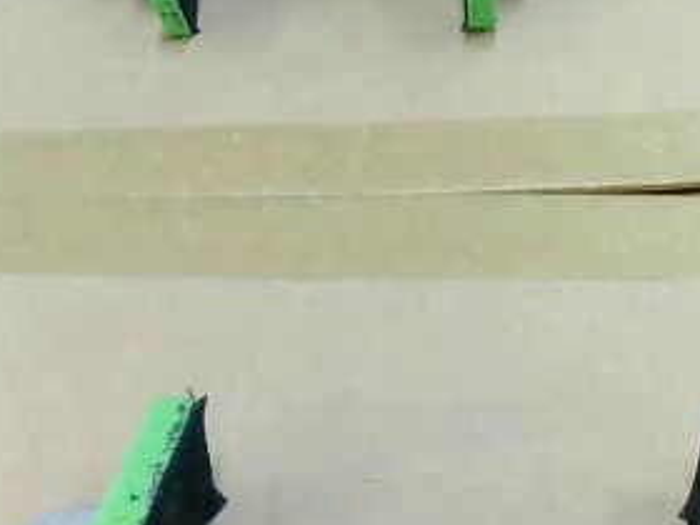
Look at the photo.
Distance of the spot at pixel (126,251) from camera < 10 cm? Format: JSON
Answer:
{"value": false}
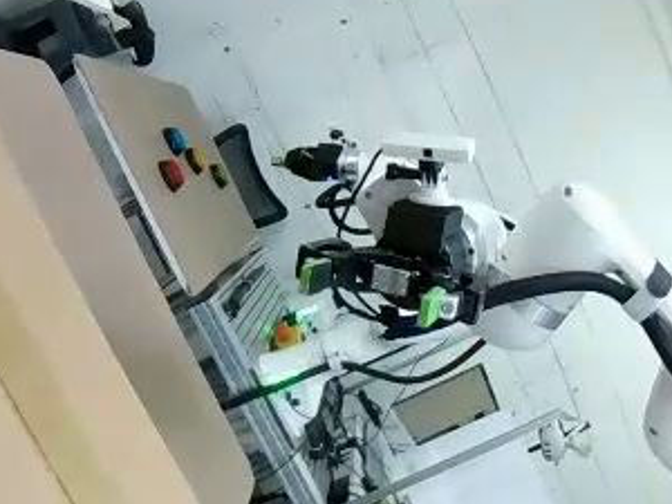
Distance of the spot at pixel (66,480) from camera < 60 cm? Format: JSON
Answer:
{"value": true}
